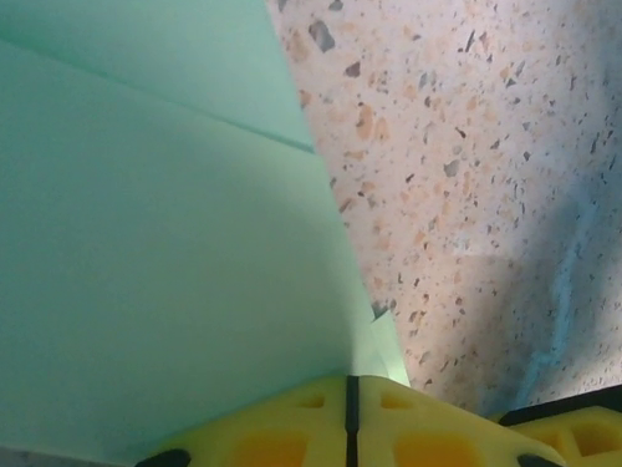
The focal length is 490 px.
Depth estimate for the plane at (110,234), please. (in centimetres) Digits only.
5.9

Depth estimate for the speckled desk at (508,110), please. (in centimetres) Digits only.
10.1

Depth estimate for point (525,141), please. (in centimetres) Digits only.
10.8

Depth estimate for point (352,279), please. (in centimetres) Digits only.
8.5

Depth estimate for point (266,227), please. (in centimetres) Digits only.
7.2

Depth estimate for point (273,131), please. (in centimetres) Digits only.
6.9

